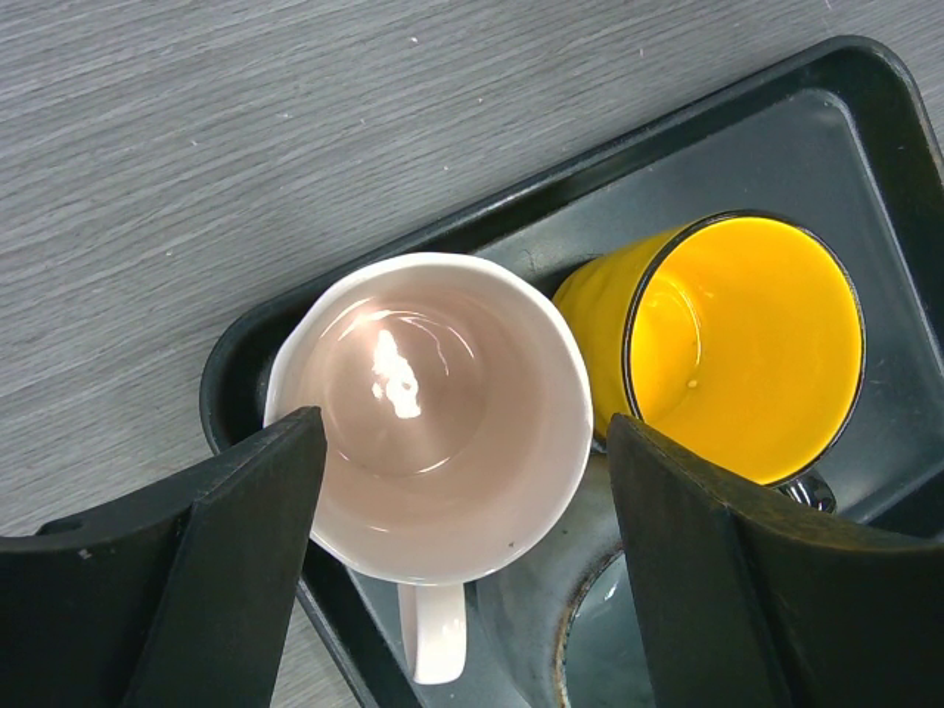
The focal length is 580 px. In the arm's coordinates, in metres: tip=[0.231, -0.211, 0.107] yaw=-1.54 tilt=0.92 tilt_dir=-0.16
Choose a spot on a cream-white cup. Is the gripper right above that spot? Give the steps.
Cream-white cup: at (440, 368)
Spot straight below the gripper: (413, 401)
Error right in the image ≈ 0.011 m
Error up in the image ≈ 0.014 m
Image right, in the arm's axes = (cos(yaw), sin(yaw)) = (cos(-1.54), sin(-1.54)) = (0.031, -1.000)
Image up, in the arm's axes = (-sin(yaw), cos(yaw)) = (1.000, 0.031)
Move = error right * image right + error up * image up = 0.011 * (0.031, -1.000) + 0.014 * (1.000, 0.031) = (0.014, -0.011) m
Target = tip + move = (0.231, -0.211) + (0.014, -0.011) = (0.245, -0.222) m
Length of the move = sqrt(0.014^2 + (-0.011)^2) = 0.018 m
Lined up (within 0.02 m)? 0.018 < 0.02, so yes
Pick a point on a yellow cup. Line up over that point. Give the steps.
Yellow cup: at (719, 332)
Spot straight below the gripper: (413, 401)
Error right in the image ≈ 0.129 m
Error up in the image ≈ 0.030 m
Image right, in the arm's axes = (cos(yaw), sin(yaw)) = (cos(-1.54), sin(-1.54)) = (0.031, -1.000)
Image up, in the arm's axes = (-sin(yaw), cos(yaw)) = (1.000, 0.031)
Move = error right * image right + error up * image up = 0.129 * (0.031, -1.000) + 0.030 * (1.000, 0.031) = (0.034, -0.128) m
Target = tip + move = (0.231, -0.211) + (0.034, -0.128) = (0.265, -0.339) m
Length of the move = sqrt(0.034^2 + (-0.128)^2) = 0.132 m
Lined up to begin with (within 0.02 m)? 0.132 >= 0.02, so no
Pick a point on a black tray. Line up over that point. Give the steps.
Black tray: at (820, 140)
Spot straight below the gripper: (413, 401)
Error right in the image ≈ 0.199 m
Error up in the image ≈ 0.127 m
Image right, in the arm's axes = (cos(yaw), sin(yaw)) = (cos(-1.54), sin(-1.54)) = (0.031, -1.000)
Image up, in the arm's axes = (-sin(yaw), cos(yaw)) = (1.000, 0.031)
Move = error right * image right + error up * image up = 0.199 * (0.031, -1.000) + 0.127 * (1.000, 0.031) = (0.133, -0.195) m
Target = tip + move = (0.231, -0.211) + (0.133, -0.195) = (0.364, -0.406) m
Length of the move = sqrt(0.133^2 + (-0.195)^2) = 0.236 m
Lined up to begin with (within 0.02 m)? 0.236 >= 0.02, so no
